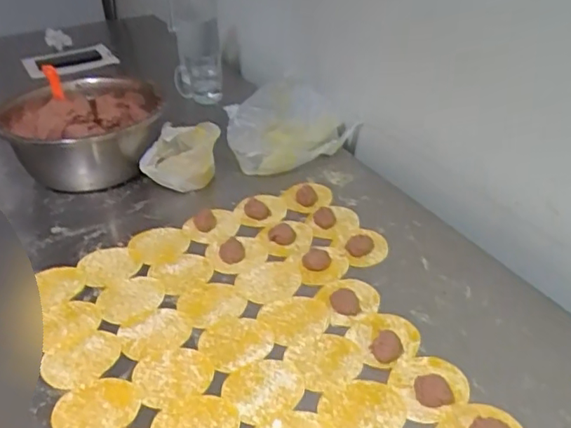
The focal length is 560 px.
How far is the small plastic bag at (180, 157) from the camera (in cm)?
95.8
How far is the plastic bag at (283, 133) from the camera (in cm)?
103.6
